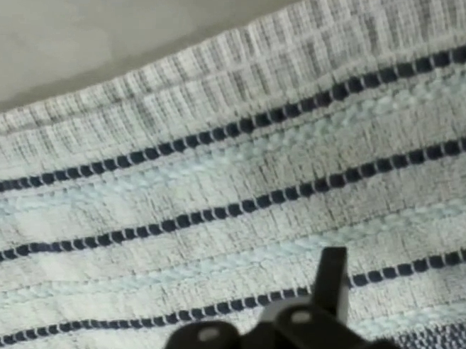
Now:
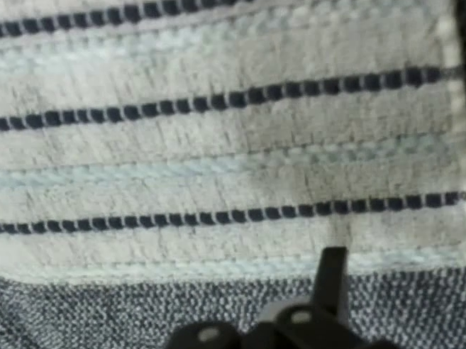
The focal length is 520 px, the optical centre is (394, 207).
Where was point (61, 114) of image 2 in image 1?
[190, 216]
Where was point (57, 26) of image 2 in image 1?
[186, 145]
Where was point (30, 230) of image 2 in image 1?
[164, 322]
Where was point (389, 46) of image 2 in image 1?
[462, 116]
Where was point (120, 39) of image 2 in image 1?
[237, 147]
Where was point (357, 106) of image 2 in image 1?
[441, 170]
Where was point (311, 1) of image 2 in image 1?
[392, 91]
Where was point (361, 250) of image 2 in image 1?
[460, 300]
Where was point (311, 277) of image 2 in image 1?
[415, 331]
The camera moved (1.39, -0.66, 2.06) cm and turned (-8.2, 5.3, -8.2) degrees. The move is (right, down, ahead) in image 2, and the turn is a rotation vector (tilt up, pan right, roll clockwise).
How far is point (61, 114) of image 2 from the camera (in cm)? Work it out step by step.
Match in image 1: (190, 216)
Lens distortion: small
Corrected for the turn = (190, 216) rotated by (8.2, -5.3, 8.2) degrees = (136, 106)
Shift in x = 136 - 61 = 75 px
Pixels from centre = 136 - 394 = -258 px
Depth = (focal length * move right - pixels from centre * move ahead) / shift = (520 * 1.39 - (-258) * 2.06) / 75 = (722.8 - (-531.48)) / 75 = 1254.28 / 75 = 16.7 cm
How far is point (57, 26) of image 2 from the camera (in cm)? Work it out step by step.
Match in image 1: (186, 145)
Lens distortion: small
Corrected for the turn = (186, 145) rotated by (8.2, -5.3, 8.2) degrees = (138, 28)
Shift in x = 138 - 57 = 81 px
Pixels from centre = 138 - 394 = -256 px
Depth = (focal length * move right - pixels from centre * move ahead) / shift = (520 * 1.39 - (-256) * 2.06) / 81 = (722.8 - (-527.36)) / 81 = 1250.16 / 81 = 15.4 cm
